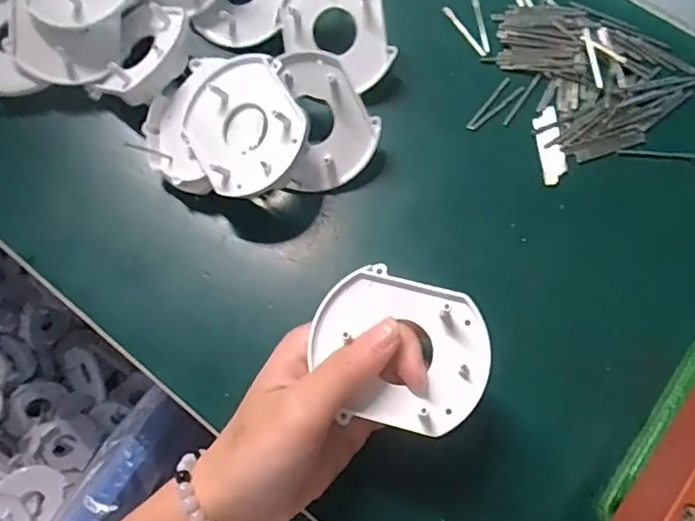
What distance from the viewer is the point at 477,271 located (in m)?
0.30

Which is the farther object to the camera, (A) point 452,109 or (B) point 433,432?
(A) point 452,109

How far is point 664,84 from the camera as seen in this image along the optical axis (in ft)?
1.10

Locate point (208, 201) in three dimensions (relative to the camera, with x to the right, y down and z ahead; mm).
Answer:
(-76, -32, 318)

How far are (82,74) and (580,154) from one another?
282mm

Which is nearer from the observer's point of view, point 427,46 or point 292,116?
point 292,116

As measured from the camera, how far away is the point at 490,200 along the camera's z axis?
314 millimetres

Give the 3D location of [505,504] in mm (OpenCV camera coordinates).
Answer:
(71, 110, 264)

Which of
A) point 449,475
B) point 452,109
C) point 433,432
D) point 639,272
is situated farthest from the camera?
point 452,109

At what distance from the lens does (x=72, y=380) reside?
0.67 metres

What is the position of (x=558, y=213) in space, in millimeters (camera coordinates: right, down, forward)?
(113, -25, 312)

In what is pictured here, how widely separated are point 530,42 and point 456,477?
0.814 feet

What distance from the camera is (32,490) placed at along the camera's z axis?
581mm

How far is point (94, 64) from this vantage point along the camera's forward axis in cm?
32.7

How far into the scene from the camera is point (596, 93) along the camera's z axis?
0.33m

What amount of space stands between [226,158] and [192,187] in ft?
0.08

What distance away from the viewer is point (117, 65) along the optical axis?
0.31 m

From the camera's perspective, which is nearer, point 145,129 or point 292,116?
point 292,116

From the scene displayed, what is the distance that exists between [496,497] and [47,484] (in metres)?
0.51

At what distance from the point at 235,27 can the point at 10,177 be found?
174mm

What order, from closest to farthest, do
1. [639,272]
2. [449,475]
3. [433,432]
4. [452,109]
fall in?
[433,432]
[449,475]
[639,272]
[452,109]

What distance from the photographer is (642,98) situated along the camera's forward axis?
33.4 cm

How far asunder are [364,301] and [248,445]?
0.232ft
